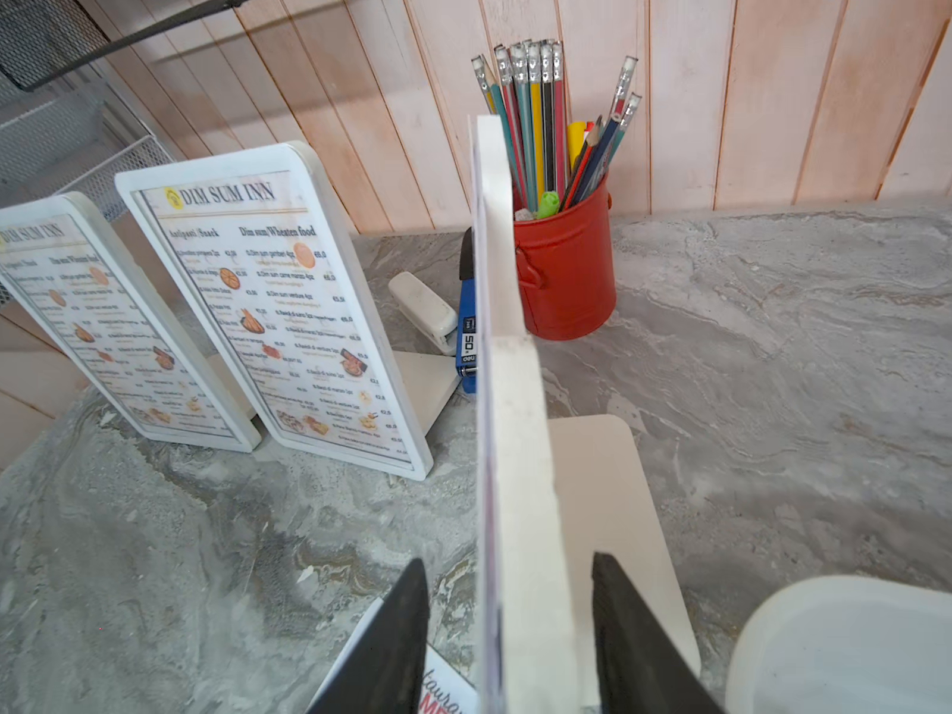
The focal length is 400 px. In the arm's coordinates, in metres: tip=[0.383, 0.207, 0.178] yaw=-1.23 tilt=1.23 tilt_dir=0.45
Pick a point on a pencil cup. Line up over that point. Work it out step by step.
Pencil cup: at (563, 246)
Going straight down, the gripper lands at: (603, 673)
Offset right in the image ≈ 0.013 m (as if seen from straight overhead; perspective puts the point's pixel left of the landing spot)
Offset up in the image ≈ 0.217 m
Image right, in the arm's axes = (cos(yaw), sin(yaw)) = (cos(-1.23), sin(-1.23)) = (0.334, -0.942)
Image up, in the arm's axes = (-sin(yaw), cos(yaw)) = (0.942, 0.334)
Move = offset right × image right + offset up × image up = 0.013 × (0.334, -0.942) + 0.217 × (0.942, 0.334) = (0.209, 0.060) m
New position = tip + move = (0.383, 0.207) + (0.209, 0.060) = (0.592, 0.267) m
Distance to move = √(0.209² + 0.060²) = 0.217 m
Lined up before moving (within 0.02 m)? 0.217 ≥ 0.02, so no
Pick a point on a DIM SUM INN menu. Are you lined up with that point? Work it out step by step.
DIM SUM INN menu: at (249, 246)
Going straight down, the gripper lands at: (603, 673)
Offset right in the image ≈ -0.159 m
Offset up in the image ≈ 0.171 m
Image right, in the arm's axes = (cos(yaw), sin(yaw)) = (cos(-1.23), sin(-1.23)) = (0.334, -0.942)
Image up, in the arm's axes = (-sin(yaw), cos(yaw)) = (0.942, 0.334)
Move = offset right × image right + offset up × image up = -0.159 × (0.334, -0.942) + 0.171 × (0.942, 0.334) = (0.108, 0.207) m
New position = tip + move = (0.383, 0.207) + (0.108, 0.207) = (0.491, 0.414) m
Distance to move = √(0.108² + 0.207²) = 0.233 m
Lined up (within 0.02 m)? 0.233 ≥ 0.02, so no
